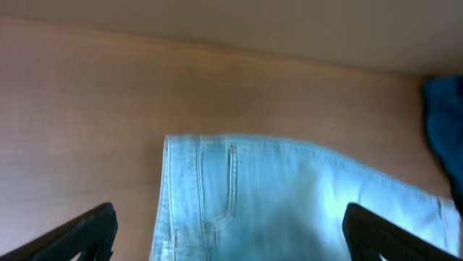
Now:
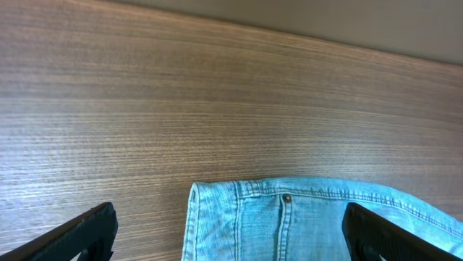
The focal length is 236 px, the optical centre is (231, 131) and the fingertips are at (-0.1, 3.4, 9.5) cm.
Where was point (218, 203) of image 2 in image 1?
[184, 151]
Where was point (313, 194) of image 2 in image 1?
[253, 146]
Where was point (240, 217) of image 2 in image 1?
[200, 161]
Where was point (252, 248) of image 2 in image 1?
[210, 182]
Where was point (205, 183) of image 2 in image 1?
[174, 135]
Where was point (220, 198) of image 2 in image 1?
[185, 147]
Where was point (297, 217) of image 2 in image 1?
[243, 161]
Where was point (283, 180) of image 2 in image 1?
[230, 135]
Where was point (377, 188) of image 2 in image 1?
[301, 143]
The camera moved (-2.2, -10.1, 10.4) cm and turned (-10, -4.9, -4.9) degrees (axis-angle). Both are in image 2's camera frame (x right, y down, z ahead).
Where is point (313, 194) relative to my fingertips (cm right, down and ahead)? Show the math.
In image 1: (253, 146)
Lens distortion: small
Corrected for the turn = (253, 146) rotated by (10, 4.9, 4.9) degrees = (274, 107)
Shift in y = 107 − 194 = -87 px
Pixels from centre = 107 − 131 = -24 px
Depth = (focal length × move down − pixels from centre × move ahead) ÷ shift = (236 × (-10.1) − (-24) × 10.4) ÷ (-87) = (-2383.6 − (-249.6)) ÷ (-87) = -2134 ÷ (-87) = 24.5 cm
Right of the camera = (x − centre x) × depth ÷ focal length = (313 − 231) × 24.5 ÷ 236 = 8.5 cm
Down from the camera = (y − centre y) × depth ÷ focal length = (194 − 131) × 24.5 ÷ 236 = 6.5 cm
Offset = (right, down, depth) − fingertips = (8.5, 6.5, 24.5) − (-0.1, 3.4, 9.5) = (8.6, 3.1, 15.0) cm
Would the fingertips close on that exact spot? no
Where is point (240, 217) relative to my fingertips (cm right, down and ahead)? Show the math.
In image 1: (200, 161)
Lens distortion: small
Corrected for the turn = (200, 161) rotated by (10, 4.9, 4.9) degrees = (220, 118)
Shift in y = 118 − 217 = -99 px
Pixels from centre = 118 − 131 = -13 px
Depth = (focal length × move down − pixels from centre × move ahead) ÷ shift = (236 × (-10.1) − (-13) × 10.4) ÷ (-99) = (-2383.6 − (-135.2)) ÷ (-99) = -2248.4 ÷ (-99) = 22.7 cm
Right of the camera = (x − centre x) × depth ÷ focal length = (240 − 231) × 22.7 ÷ 236 = 0.9 cm
Down from the camera = (y − centre y) × depth ÷ focal length = (217 − 131) × 22.7 ÷ 236 = 8.3 cm
Offset = (right, down, depth) − fingertips = (0.9, 8.3, 22.7) − (-0.1, 3.4, 9.5) = (1.0, 4.9, 13.2) cm
Would the fingertips close on that exact spot? no
